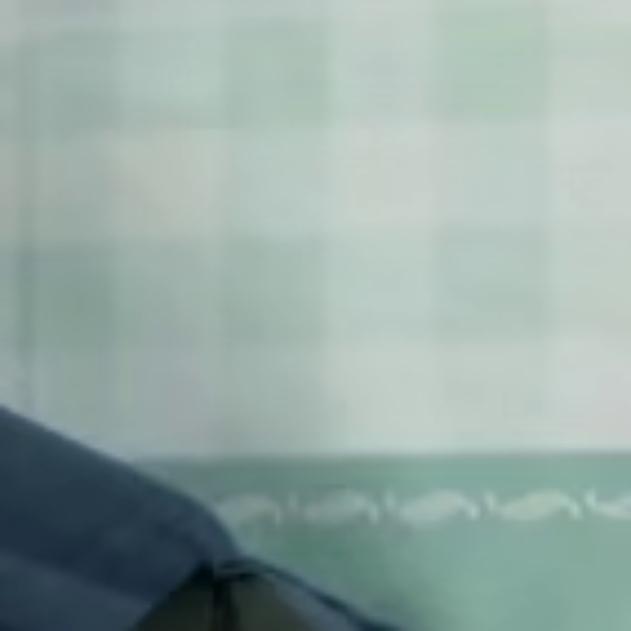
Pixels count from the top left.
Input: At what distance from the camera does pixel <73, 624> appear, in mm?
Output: 384 millimeters or so.
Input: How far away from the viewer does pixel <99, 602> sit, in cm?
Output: I'd estimate 38.6 centimeters.
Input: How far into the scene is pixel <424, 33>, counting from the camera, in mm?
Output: 398 millimeters from the camera.
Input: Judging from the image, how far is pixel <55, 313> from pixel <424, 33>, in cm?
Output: My estimate is 17.6 centimeters.
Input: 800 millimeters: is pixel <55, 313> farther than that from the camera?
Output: no
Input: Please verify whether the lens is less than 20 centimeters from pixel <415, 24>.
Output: no
